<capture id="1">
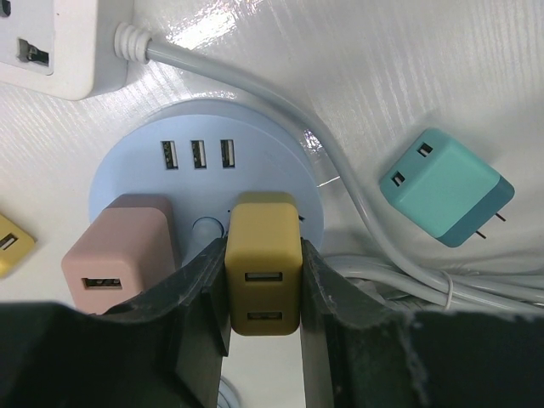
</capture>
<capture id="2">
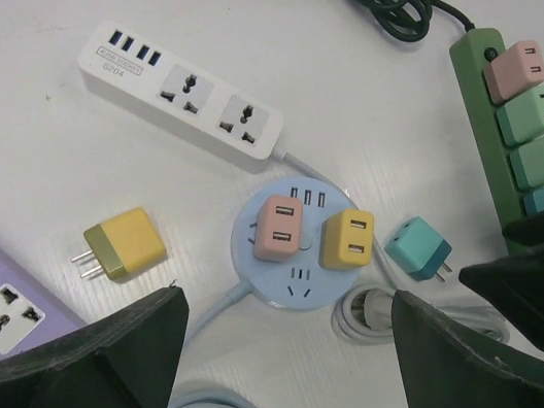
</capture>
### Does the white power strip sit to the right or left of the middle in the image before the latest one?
left

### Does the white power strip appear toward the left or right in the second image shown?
left

